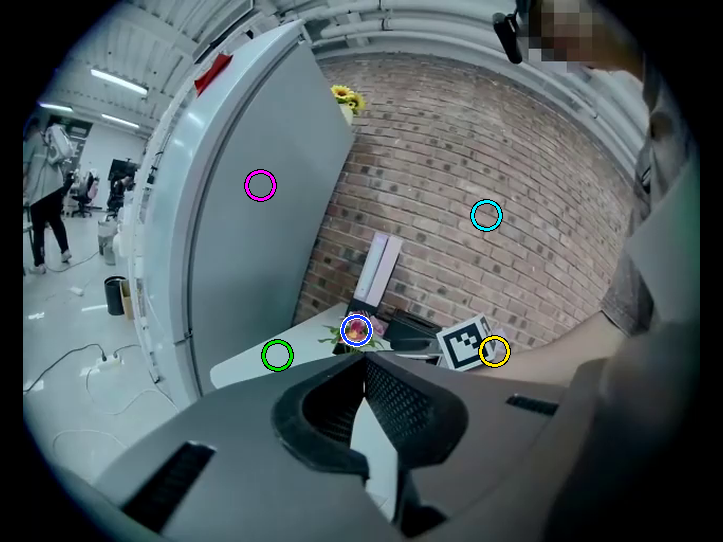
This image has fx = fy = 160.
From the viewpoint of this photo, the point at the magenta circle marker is 34 cm away.
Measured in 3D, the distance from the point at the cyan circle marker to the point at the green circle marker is 90 cm.
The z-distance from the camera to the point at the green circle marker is 31 cm.
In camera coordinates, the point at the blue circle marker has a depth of 29 cm.
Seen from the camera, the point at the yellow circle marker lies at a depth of 17 cm.
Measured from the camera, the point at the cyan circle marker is 57 cm away.
